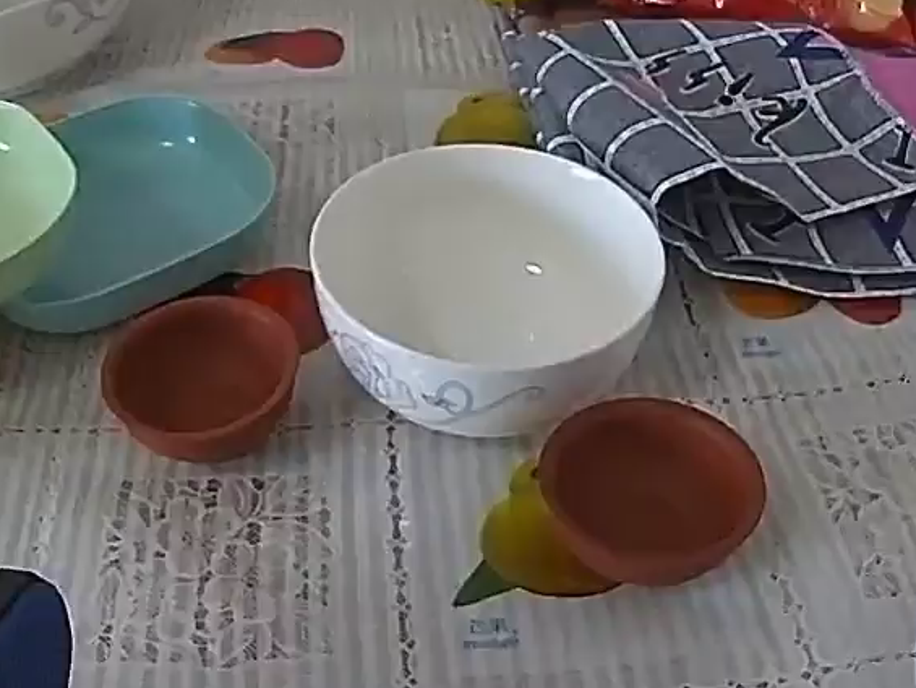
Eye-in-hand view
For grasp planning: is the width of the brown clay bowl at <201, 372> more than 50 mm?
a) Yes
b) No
a)

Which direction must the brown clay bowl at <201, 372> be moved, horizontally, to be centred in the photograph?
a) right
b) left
a)

